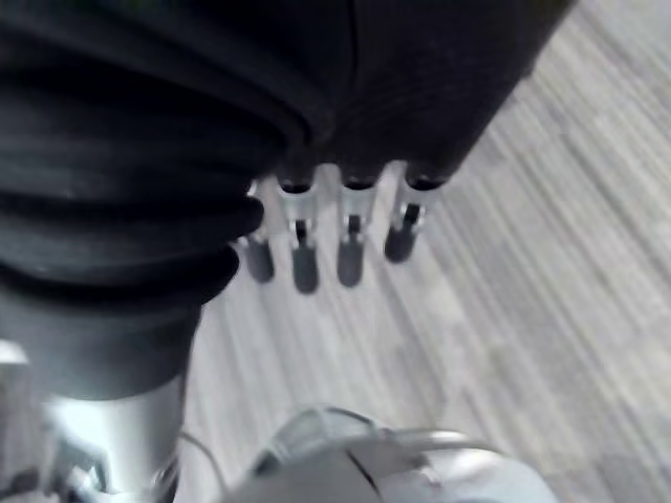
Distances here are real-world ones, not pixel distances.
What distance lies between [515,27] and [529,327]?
20.75 inches

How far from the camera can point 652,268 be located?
448 millimetres

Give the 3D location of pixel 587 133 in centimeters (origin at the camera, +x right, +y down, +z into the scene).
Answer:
(43.1, -21.5, 51.9)

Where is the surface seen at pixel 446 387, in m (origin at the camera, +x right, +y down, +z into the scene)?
(0.193, 0.200, 0.512)

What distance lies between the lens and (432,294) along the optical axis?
0.55 m

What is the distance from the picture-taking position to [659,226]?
45.7cm

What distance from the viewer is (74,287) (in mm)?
52

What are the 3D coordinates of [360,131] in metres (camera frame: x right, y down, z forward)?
(0.009, -0.035, 0.084)

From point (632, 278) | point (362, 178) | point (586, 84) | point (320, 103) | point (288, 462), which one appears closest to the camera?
point (320, 103)

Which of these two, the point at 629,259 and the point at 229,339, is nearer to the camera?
the point at 629,259

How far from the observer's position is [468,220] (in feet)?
1.84

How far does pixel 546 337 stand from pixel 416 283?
208 millimetres

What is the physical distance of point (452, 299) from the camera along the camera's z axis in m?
0.54

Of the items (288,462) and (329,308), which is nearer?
(288,462)

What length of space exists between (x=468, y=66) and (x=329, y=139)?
35 mm

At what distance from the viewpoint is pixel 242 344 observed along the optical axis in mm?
692

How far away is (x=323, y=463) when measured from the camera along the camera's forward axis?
207 millimetres

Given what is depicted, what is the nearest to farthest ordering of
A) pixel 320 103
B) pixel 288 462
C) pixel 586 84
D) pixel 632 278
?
pixel 320 103, pixel 288 462, pixel 632 278, pixel 586 84

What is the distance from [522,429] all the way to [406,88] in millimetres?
550

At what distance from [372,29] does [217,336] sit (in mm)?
744

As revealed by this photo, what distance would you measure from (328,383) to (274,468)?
381 millimetres

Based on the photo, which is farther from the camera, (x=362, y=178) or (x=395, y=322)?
(x=395, y=322)

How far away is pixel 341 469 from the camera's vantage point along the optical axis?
0.670 feet
